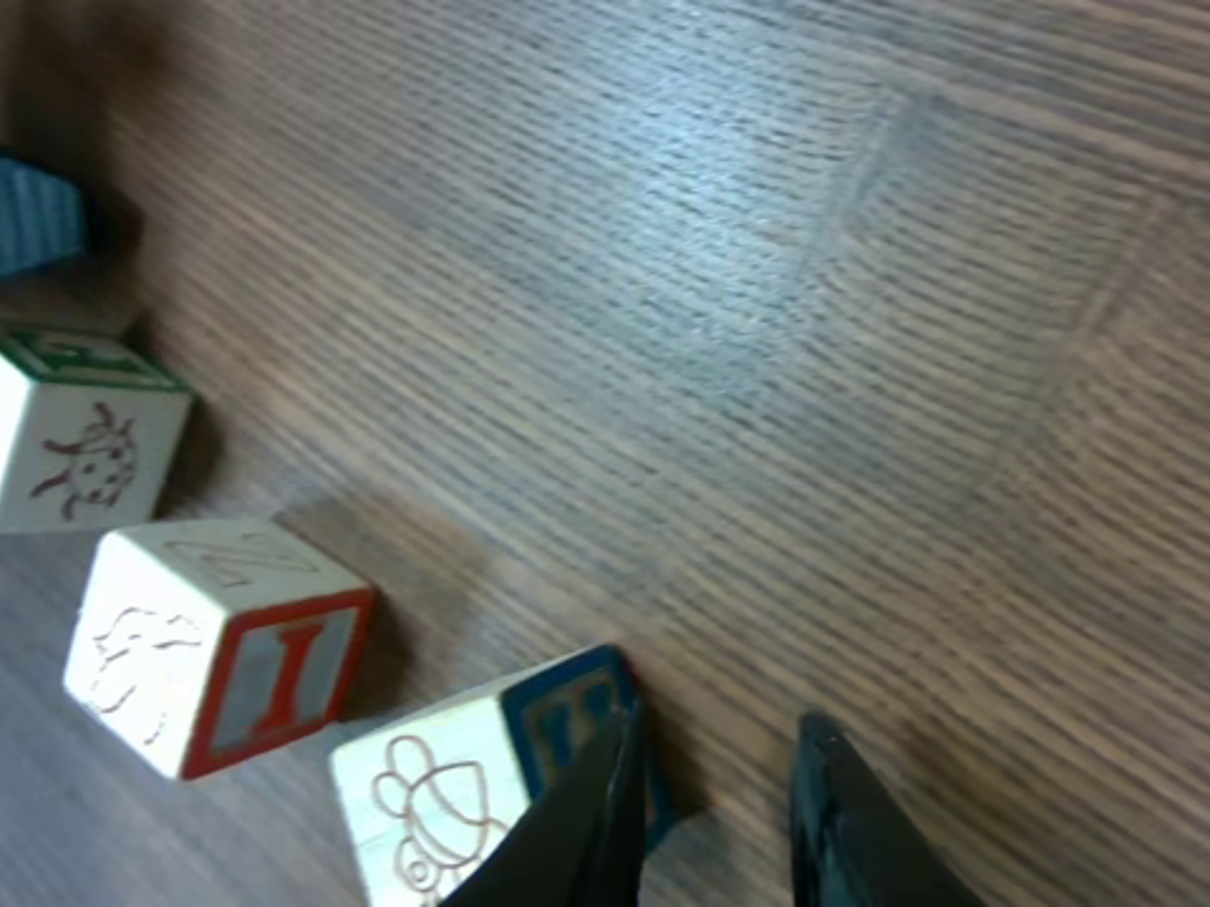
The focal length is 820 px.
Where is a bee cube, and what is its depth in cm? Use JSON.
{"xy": [442, 777], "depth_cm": 10.4}
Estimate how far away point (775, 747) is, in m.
0.117
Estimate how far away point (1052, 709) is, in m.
0.104
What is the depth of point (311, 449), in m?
0.151
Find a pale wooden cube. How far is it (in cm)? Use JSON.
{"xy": [225, 613], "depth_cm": 11.9}
